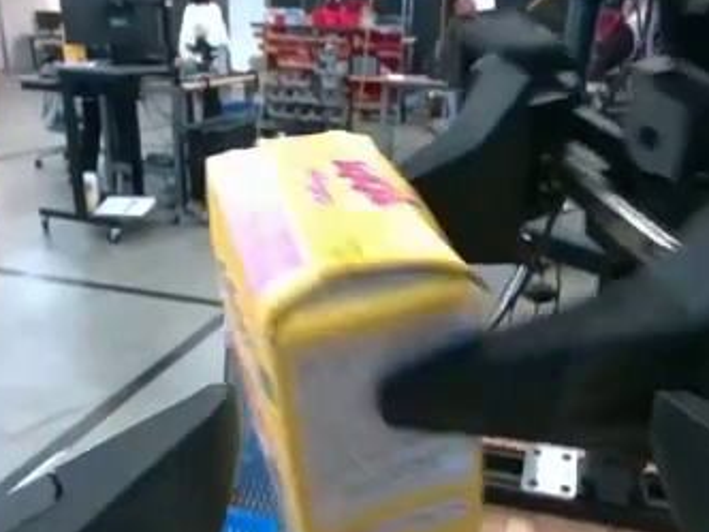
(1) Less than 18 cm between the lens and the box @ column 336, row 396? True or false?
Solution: true
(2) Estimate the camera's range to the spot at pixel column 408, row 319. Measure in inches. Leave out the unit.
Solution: 4.8
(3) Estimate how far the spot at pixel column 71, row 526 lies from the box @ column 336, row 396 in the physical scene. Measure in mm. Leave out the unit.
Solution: 65
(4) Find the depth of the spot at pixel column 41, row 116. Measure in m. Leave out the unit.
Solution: 5.783
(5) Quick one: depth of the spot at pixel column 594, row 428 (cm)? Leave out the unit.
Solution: 13.7
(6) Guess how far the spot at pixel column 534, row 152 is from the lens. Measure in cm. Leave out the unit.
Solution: 19.5
